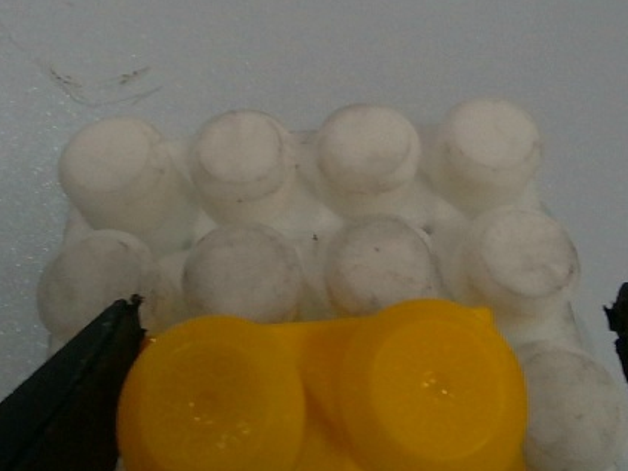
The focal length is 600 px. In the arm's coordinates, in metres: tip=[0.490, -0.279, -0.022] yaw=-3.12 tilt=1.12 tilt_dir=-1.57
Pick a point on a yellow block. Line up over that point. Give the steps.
Yellow block: at (322, 403)
Spot straight below the gripper: (345, 328)
Offset right in the picture: about -0.006 m
Offset up in the picture: about -0.021 m
Picture right, in the arm's axes = (cos(yaw), sin(yaw)) = (cos(-3.12), sin(-3.12)) = (-1.000, -0.022)
Picture up, in the arm's axes = (-sin(yaw), cos(yaw)) = (0.022, -1.000)
Move = offset right * picture right + offset up * picture up = -0.006 * (-1.000, -0.022) + (-0.021) * (0.022, -1.000) = (0.006, 0.021) m
Goal = tip + move = (0.490, -0.279) + (0.006, 0.021) = (0.496, -0.258) m
Distance to move = sqrt(0.006^2 + 0.021^2) = 0.022 m
Lined up already (within 0.02 m)? 0.022 >= 0.02, so no
